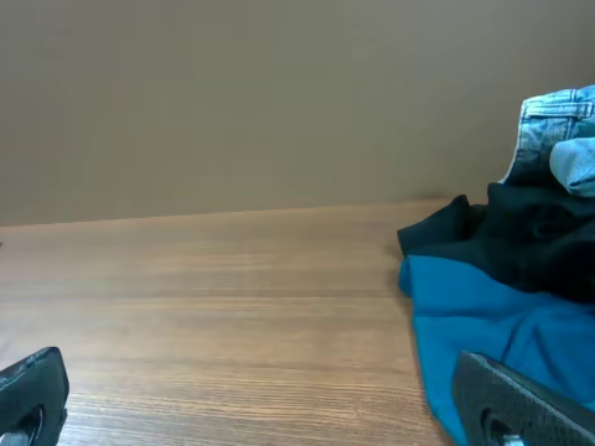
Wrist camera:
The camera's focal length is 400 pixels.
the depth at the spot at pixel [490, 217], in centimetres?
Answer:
The spot at pixel [490, 217] sits about 40.5 centimetres away.
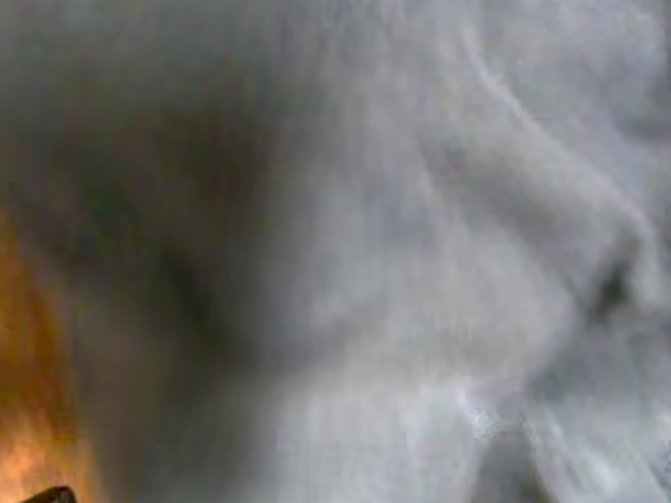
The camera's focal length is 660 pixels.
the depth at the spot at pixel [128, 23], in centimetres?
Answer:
The spot at pixel [128, 23] sits about 10.8 centimetres away.
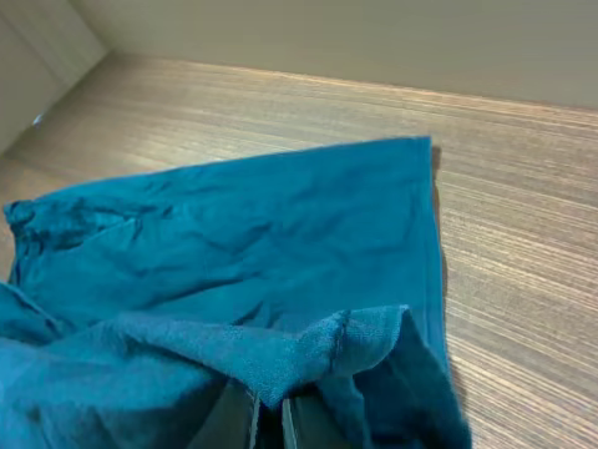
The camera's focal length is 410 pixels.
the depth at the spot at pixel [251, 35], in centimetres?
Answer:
The spot at pixel [251, 35] sits about 50.1 centimetres away.
